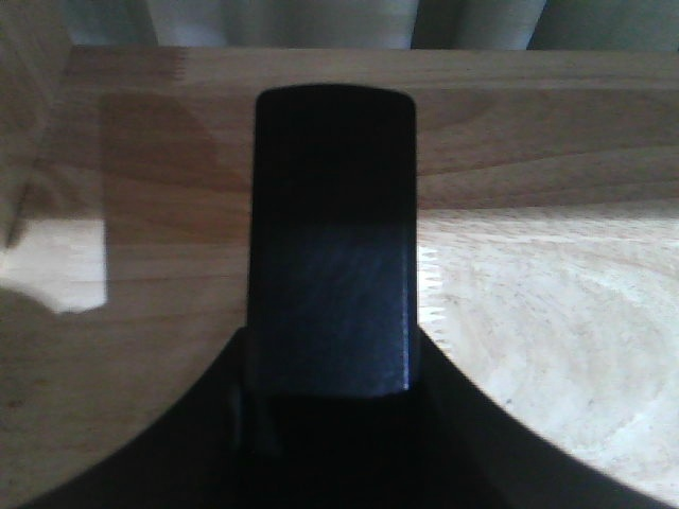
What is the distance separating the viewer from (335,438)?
3.45 inches

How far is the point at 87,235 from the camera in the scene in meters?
0.187

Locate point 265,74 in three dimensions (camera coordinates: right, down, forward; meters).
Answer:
(-0.027, -0.069, 0.232)

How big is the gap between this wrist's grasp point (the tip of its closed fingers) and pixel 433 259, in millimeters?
80

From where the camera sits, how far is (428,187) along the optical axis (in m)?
0.203

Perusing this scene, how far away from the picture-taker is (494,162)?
210 mm

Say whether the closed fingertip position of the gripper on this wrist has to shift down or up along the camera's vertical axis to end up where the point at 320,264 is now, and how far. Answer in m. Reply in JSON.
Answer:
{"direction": "up", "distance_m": 0.024}

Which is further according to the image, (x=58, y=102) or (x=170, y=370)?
(x=58, y=102)

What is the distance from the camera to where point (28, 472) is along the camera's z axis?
0.440 ft

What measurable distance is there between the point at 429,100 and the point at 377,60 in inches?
1.26

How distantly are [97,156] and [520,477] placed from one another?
0.183 m

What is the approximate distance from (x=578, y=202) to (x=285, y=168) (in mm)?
145

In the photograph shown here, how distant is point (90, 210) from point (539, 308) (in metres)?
0.162

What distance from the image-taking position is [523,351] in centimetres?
17.3

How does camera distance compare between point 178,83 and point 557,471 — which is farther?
point 178,83

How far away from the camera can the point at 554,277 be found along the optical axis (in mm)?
186

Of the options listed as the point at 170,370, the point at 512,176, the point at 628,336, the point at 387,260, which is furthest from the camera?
the point at 512,176

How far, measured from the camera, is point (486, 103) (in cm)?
22.6

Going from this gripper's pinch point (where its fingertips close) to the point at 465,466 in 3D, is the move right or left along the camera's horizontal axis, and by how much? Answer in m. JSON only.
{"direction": "right", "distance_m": 0.022}

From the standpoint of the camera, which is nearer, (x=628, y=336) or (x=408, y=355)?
(x=408, y=355)

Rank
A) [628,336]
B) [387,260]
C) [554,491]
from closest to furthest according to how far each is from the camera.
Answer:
[554,491], [387,260], [628,336]

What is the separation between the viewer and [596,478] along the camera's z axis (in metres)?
0.067

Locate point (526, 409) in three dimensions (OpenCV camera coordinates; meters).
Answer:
(0.057, 0.051, 0.152)

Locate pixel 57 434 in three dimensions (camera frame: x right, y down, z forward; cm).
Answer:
(-7.1, 5.4, 14.0)

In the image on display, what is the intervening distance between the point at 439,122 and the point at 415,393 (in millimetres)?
152

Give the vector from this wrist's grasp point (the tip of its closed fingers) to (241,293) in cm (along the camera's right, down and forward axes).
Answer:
(-2.9, -0.9, 5.8)

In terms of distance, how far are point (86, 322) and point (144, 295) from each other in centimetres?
1.9
